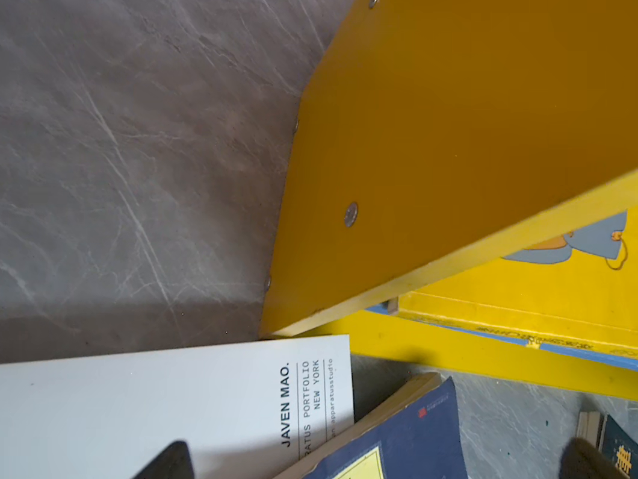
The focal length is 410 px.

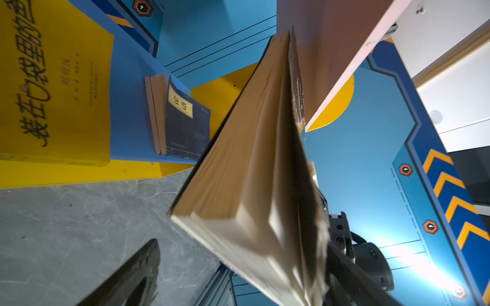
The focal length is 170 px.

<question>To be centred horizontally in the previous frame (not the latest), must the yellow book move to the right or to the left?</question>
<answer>left</answer>
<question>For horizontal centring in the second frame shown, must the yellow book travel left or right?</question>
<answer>right</answer>
